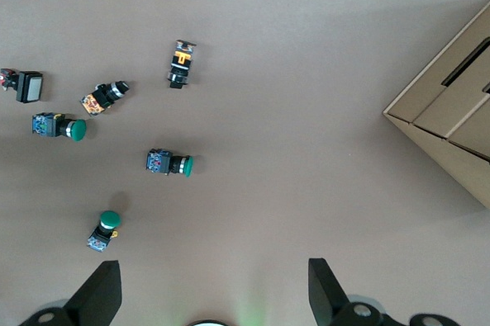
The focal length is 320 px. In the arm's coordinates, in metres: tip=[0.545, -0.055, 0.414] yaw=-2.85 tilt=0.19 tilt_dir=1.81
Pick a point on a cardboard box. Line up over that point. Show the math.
Cardboard box: at (457, 122)
Going straight down, the gripper lands at: (229, 110)
Gap right in the picture: about 0.292 m
Gap up in the picture: about 0.013 m (as if seen from straight overhead; perspective puts the point's pixel below the landing spot)
Picture right, in the arm's axes = (cos(yaw), sin(yaw)) = (cos(-2.85), sin(-2.85)) = (-0.958, -0.287)
Picture up, in the arm's axes = (-sin(yaw), cos(yaw)) = (0.287, -0.958)
Move = gap right * picture right + gap up * picture up = 0.292 * (-0.958, -0.287) + 0.013 * (0.287, -0.958) = (-0.276, -0.096) m
New position = tip + move = (0.545, -0.055) + (-0.276, -0.096) = (0.269, -0.151) m
Distance to move = sqrt((-0.276)^2 + (-0.096)^2) = 0.292 m
Lined up already (within 0.02 m)? 0.292 >= 0.02, so no
